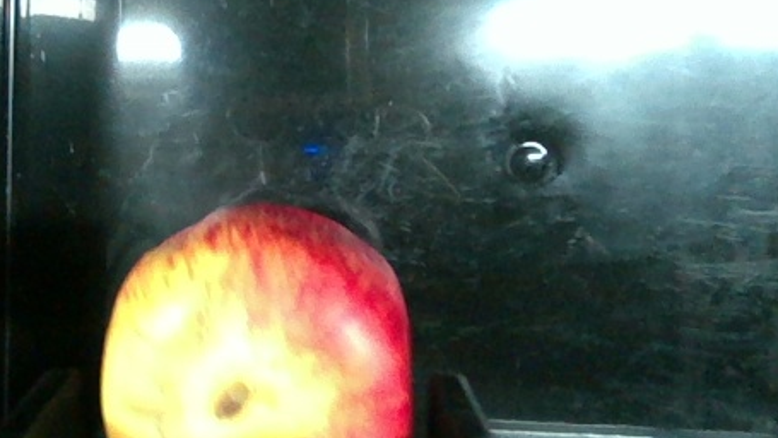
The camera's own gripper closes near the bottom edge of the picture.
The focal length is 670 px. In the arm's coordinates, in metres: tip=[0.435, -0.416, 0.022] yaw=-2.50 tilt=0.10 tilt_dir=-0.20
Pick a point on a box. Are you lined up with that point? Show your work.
Box: at (599, 182)
Where the gripper would land: (254, 422)
Offset right in the picture ≈ 0.092 m
Offset up in the picture ≈ 0.058 m
Picture right, in the arm's axes = (cos(yaw), sin(yaw)) = (cos(-2.50), sin(-2.50)) = (-0.801, -0.598)
Picture up, in the arm's axes = (-sin(yaw), cos(yaw)) = (0.598, -0.801)
Move = offset right · picture right + offset up · picture up = 0.092 · (-0.801, -0.598) + 0.058 · (0.598, -0.801) = (-0.039, -0.101) m
Target = tip + move = (0.435, -0.416) + (-0.039, -0.101) = (0.396, -0.517) m
Distance to move = √((-0.039)² + (-0.101)²) = 0.108 m
Lined up (within 0.02 m)? 0.108 ≥ 0.02, so no
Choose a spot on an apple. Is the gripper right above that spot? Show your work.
Apple: at (257, 372)
Where the gripper would land: (254, 422)
Offset right in the picture ≈ 0.006 m
Offset up in the picture ≈ 0.027 m
Picture right, in the arm's axes = (cos(yaw), sin(yaw)) = (cos(-2.50), sin(-2.50)) = (-0.801, -0.598)
Picture up, in the arm's axes = (-sin(yaw), cos(yaw)) = (0.598, -0.801)
Move = offset right · picture right + offset up · picture up = 0.006 · (-0.801, -0.598) + 0.027 · (0.598, -0.801) = (0.011, -0.025) m
Target = tip + move = (0.435, -0.416) + (0.011, -0.025) = (0.446, -0.441) m
Distance to move = √(0.011² + (-0.025)²) = 0.027 m
Lined up (within 0.02 m)? 0.027 ≥ 0.02, so no
